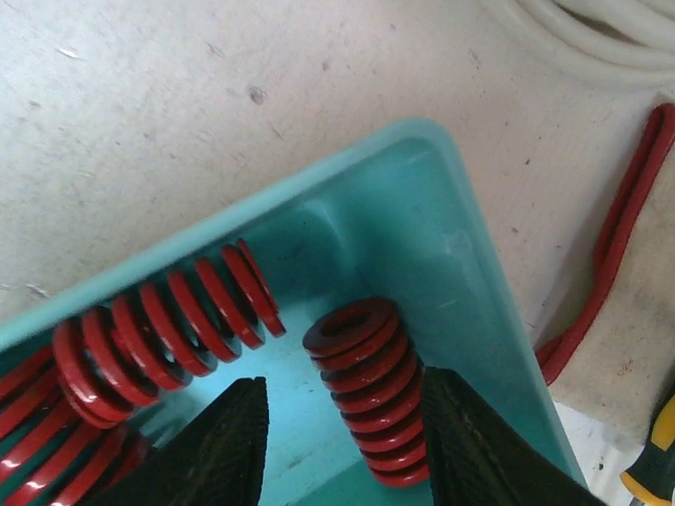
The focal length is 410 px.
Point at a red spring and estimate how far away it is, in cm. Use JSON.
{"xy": [111, 352], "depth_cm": 9.3}
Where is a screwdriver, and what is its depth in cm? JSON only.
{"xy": [648, 479], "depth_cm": 16.5}
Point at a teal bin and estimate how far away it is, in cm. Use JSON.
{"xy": [381, 218], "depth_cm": 11.1}
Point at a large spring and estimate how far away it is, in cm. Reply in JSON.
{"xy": [61, 459], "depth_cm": 8.9}
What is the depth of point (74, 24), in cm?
11.0
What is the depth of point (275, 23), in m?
0.125
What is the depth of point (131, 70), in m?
0.115
